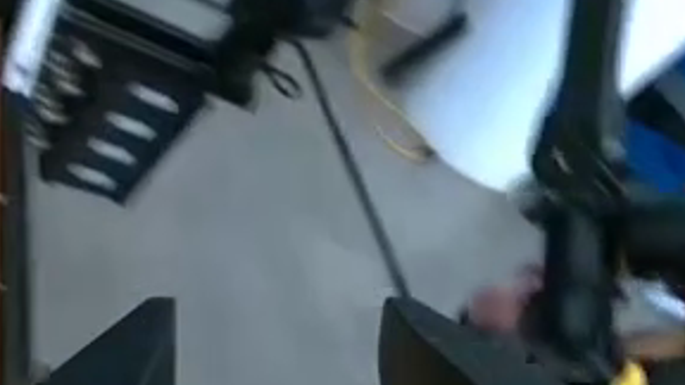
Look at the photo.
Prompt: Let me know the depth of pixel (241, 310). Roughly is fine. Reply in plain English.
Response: The camera is separated from pixel (241, 310) by 6 ft.

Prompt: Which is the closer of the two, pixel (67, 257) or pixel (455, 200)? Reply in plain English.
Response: Of pixel (67, 257) and pixel (455, 200), the lower depth value goes to pixel (67, 257).

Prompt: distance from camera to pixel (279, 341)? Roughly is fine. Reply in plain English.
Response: Pixel (279, 341) has a depth from the camera of 6 ft.

